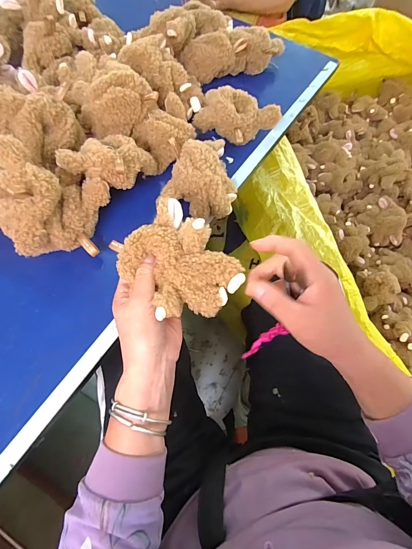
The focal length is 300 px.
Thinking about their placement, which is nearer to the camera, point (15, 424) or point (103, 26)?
point (15, 424)

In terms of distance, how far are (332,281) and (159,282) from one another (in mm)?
174

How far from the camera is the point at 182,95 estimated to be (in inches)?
20.42

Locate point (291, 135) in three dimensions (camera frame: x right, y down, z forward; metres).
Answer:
(0.257, -0.415, 0.911)

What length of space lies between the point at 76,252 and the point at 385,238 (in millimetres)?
828

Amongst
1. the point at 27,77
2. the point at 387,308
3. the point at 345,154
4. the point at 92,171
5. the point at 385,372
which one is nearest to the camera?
the point at 385,372

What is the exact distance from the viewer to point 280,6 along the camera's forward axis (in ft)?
2.86

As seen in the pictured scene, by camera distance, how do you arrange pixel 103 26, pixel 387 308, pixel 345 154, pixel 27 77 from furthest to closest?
1. pixel 345 154
2. pixel 387 308
3. pixel 103 26
4. pixel 27 77

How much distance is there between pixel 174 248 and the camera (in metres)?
0.32

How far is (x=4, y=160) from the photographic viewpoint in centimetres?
35.2

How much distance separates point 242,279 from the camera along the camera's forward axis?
0.31m

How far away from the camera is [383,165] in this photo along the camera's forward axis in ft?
2.83

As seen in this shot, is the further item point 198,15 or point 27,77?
point 198,15

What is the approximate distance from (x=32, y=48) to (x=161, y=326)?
511mm

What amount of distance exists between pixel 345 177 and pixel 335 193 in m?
0.05

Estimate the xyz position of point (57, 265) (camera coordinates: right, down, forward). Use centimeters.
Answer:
(-20.3, -1.2, 41.8)

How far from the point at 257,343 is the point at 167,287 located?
186mm

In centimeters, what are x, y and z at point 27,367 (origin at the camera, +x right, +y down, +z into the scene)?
(-20.9, 10.9, 35.7)

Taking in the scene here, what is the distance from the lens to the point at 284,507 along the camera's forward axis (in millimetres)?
346

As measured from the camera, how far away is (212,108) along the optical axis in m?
0.49

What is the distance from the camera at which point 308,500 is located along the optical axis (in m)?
0.35

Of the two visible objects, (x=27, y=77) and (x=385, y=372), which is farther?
(x=27, y=77)

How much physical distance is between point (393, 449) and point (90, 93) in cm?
57.0
